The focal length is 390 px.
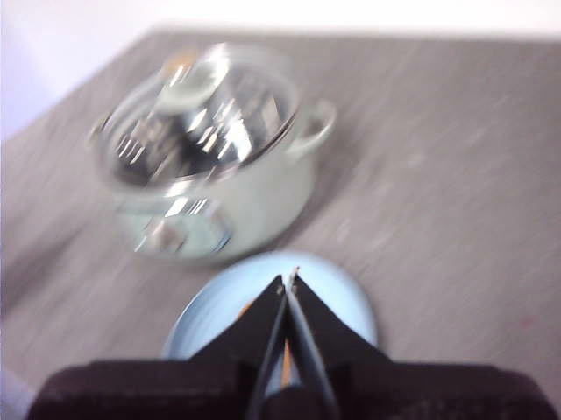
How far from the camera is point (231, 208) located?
1.310ft

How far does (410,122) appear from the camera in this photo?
582mm

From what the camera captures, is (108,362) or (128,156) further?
(128,156)

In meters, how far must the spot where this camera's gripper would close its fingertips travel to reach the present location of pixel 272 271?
0.31

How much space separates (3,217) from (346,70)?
61.5 centimetres

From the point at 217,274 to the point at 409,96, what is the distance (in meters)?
0.41

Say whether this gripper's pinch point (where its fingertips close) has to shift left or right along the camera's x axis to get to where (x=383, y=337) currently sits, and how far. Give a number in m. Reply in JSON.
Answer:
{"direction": "right", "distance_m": 0.092}

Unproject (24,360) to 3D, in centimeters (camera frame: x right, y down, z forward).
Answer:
(-29.1, 16.8, 43.8)

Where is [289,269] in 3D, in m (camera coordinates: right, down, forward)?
(0.002, 0.067, 0.434)

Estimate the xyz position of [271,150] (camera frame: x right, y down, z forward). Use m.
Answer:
(-0.016, -0.057, 0.390)

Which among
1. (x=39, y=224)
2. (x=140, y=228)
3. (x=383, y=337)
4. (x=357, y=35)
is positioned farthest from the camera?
(x=357, y=35)

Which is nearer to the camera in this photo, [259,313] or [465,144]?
[259,313]

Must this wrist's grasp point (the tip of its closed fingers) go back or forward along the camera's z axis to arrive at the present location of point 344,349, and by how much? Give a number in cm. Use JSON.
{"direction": "back", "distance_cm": 5.0}

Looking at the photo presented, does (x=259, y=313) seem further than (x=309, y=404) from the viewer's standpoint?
Yes

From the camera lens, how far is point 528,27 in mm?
656

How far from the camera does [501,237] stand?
0.42 meters

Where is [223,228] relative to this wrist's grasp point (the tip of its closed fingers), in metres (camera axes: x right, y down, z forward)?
(-0.066, -0.005, 0.272)

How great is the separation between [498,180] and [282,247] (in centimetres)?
27.1

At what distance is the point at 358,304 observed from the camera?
38.8 centimetres

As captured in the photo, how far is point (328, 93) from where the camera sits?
676 millimetres

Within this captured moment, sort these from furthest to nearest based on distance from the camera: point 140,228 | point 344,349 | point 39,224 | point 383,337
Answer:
point 39,224 → point 140,228 → point 383,337 → point 344,349

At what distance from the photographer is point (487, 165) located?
495 millimetres

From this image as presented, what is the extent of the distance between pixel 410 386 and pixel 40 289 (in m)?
0.56

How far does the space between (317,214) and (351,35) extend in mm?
466

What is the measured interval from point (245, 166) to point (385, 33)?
0.54 m

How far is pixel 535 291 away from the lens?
37.8 cm

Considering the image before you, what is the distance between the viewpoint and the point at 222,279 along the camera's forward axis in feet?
1.43
